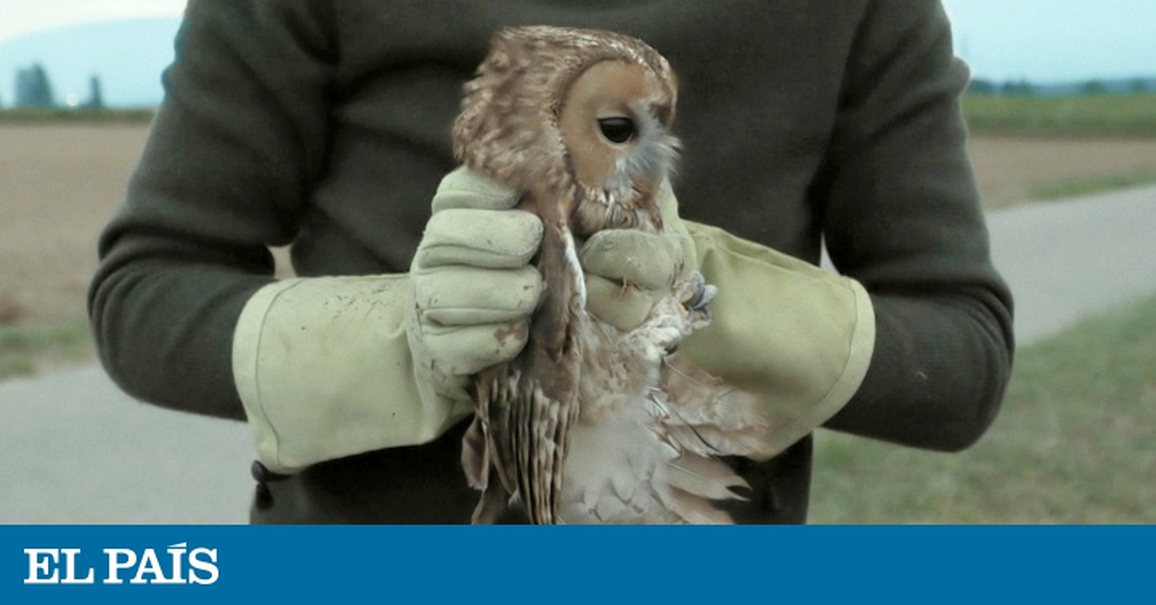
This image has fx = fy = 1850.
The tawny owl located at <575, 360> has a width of 12 centimetres.
